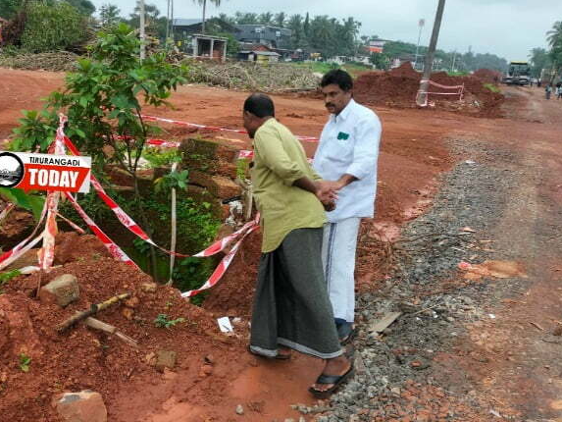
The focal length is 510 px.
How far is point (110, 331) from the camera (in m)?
3.111
